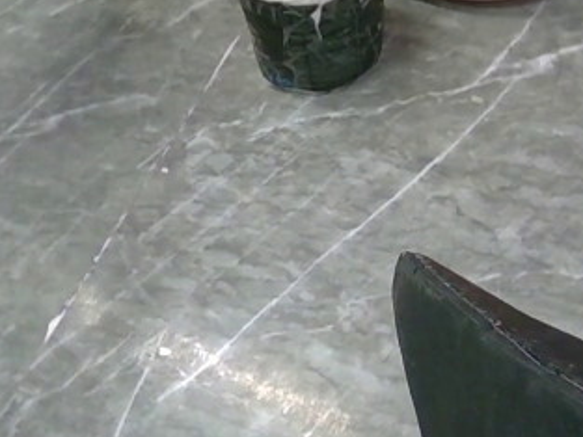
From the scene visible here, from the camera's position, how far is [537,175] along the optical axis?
1.620ft

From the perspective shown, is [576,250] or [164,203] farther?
[164,203]

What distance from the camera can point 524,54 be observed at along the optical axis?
1.773 ft

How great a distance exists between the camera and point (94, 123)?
583 millimetres

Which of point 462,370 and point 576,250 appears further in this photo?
point 576,250

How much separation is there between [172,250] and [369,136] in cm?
16.2

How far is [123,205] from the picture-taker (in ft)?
1.771

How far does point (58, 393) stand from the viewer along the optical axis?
47.7cm

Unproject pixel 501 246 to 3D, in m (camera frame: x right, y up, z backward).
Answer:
(0.129, -0.017, -0.474)

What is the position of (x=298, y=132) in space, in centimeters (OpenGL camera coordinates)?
(0.4, 6.4, -54.2)

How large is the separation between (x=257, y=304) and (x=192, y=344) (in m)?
0.050

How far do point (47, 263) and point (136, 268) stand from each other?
0.073 meters

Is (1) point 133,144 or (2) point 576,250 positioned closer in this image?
(2) point 576,250

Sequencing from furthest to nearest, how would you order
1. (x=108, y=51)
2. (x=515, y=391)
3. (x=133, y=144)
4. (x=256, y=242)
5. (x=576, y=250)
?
(x=108, y=51)
(x=133, y=144)
(x=256, y=242)
(x=576, y=250)
(x=515, y=391)

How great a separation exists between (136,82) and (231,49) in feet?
0.275

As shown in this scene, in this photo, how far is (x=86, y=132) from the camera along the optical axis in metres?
0.581

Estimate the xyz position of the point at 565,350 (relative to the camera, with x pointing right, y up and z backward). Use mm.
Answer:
(34, -17, -98)

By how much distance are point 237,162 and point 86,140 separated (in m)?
0.133

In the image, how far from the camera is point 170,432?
453 mm

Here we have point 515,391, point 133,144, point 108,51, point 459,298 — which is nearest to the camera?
point 515,391

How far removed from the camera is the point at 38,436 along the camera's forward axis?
46.6cm

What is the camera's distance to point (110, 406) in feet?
1.535

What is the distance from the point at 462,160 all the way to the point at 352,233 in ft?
0.295
